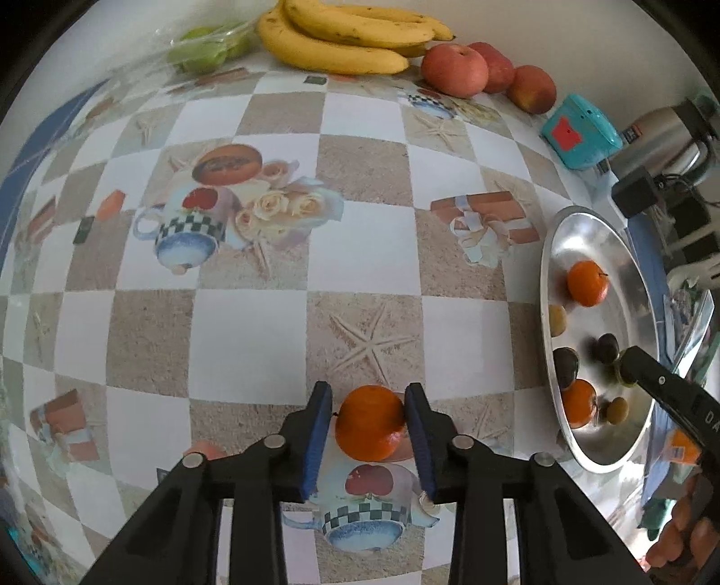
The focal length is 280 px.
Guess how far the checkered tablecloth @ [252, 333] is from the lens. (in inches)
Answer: 6in
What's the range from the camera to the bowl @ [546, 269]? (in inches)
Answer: 6in
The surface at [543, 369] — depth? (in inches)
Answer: 7in
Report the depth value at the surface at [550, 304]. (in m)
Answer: 0.18m
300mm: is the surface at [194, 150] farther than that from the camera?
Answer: No
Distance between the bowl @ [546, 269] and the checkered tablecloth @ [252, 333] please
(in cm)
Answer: 18cm
